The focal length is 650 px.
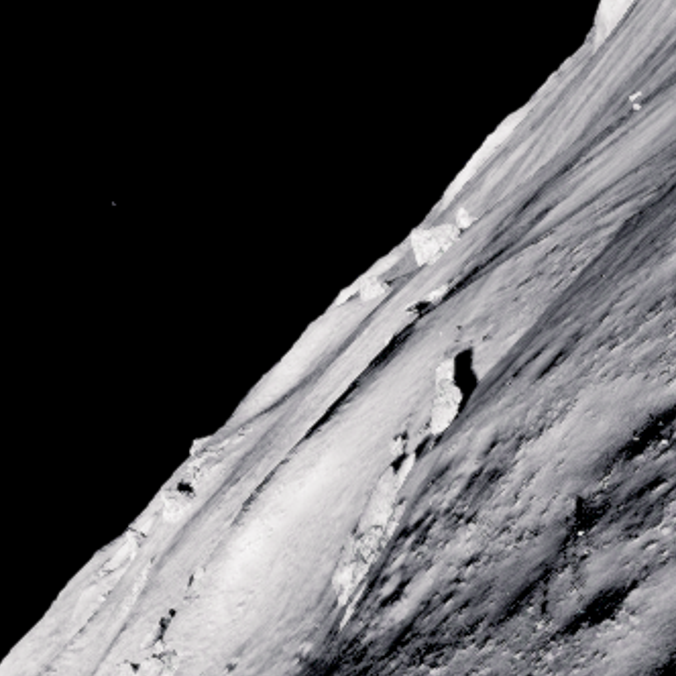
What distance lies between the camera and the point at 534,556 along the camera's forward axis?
241 inches

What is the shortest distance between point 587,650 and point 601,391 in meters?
3.38

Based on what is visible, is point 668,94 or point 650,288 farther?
point 668,94

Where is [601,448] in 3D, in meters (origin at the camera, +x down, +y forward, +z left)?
(1.12, 6.50, -2.51)

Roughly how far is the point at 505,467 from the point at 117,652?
40928 millimetres

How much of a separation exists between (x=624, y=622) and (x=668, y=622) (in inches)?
15.3

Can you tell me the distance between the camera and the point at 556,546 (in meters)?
5.92

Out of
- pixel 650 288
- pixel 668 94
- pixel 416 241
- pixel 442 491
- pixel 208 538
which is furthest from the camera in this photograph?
pixel 416 241

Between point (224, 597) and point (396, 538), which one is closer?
point (396, 538)

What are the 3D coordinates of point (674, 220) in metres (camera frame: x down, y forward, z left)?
(-1.47, 9.87, -4.52)

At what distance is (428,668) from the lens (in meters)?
6.11

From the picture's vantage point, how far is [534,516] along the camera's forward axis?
22.0ft

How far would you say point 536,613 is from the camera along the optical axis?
5.29 meters

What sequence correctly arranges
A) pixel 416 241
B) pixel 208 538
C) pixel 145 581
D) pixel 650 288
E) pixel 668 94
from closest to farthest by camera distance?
pixel 650 288 < pixel 668 94 < pixel 208 538 < pixel 416 241 < pixel 145 581

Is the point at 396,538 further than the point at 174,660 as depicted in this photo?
No

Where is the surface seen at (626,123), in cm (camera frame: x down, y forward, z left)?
(-675, 2430, -931)

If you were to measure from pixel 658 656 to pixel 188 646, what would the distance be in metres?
17.8

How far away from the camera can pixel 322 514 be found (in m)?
16.0

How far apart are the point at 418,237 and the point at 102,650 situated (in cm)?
4222

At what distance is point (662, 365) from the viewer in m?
6.59

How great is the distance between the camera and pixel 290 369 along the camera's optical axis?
74.6 metres

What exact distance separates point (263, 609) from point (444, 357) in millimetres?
8003

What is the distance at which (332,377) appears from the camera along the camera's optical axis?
37.9 meters
